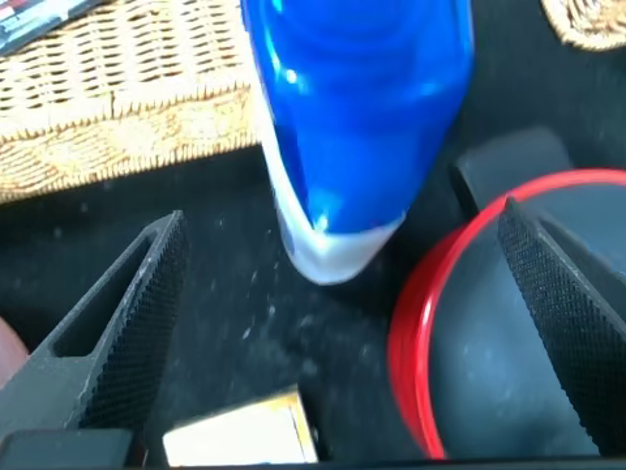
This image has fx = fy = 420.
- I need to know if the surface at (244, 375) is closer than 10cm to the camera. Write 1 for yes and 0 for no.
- 0
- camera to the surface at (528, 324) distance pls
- Roughly 21.3cm from the viewpoint.
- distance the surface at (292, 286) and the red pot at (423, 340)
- Looks like 8.3cm.
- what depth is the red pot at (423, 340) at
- Depth: 14.4cm.
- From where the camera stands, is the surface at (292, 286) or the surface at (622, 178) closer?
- The surface at (622, 178) is closest.
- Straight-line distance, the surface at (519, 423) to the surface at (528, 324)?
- It's about 4.8cm.
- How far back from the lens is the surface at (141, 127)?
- Somewhere near 17.8cm.
